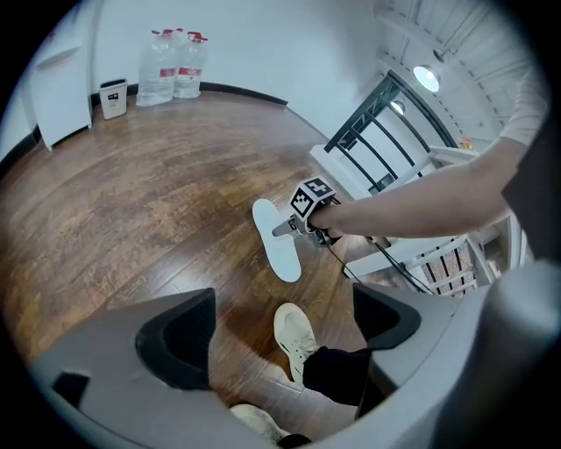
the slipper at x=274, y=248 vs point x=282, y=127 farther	point x=282, y=127
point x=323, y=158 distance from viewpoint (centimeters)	112.0
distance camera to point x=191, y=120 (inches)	22.7
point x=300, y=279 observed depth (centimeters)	45.4
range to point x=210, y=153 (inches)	20.7
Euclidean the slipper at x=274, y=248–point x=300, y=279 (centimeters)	14.5
